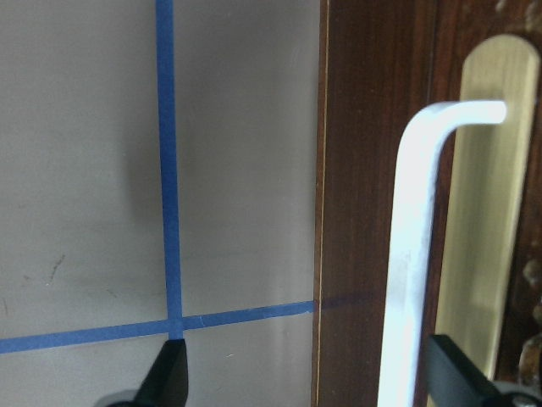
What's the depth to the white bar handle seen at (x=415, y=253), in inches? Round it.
5 in
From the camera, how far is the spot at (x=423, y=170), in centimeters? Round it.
13 cm
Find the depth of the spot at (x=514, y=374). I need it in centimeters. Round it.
14 cm
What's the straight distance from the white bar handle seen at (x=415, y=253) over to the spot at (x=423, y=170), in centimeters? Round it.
3 cm
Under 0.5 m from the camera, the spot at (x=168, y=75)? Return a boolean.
true
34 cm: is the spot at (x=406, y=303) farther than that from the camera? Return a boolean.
false
